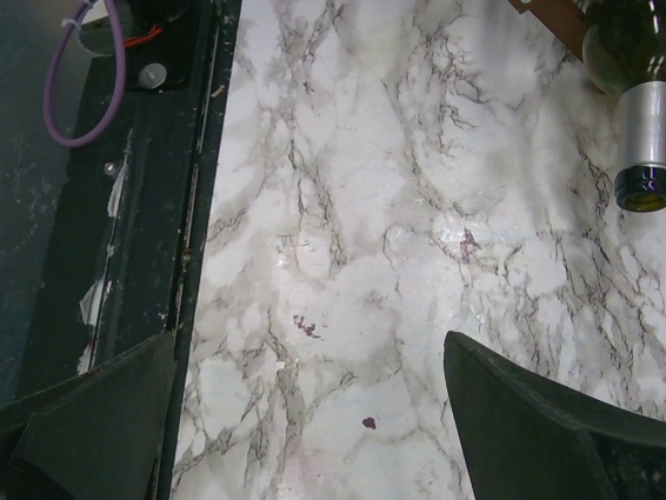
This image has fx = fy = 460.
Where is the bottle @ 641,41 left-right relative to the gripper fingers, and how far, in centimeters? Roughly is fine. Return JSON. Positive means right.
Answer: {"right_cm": 19}
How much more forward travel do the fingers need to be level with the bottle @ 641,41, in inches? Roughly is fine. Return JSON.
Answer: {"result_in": 8}
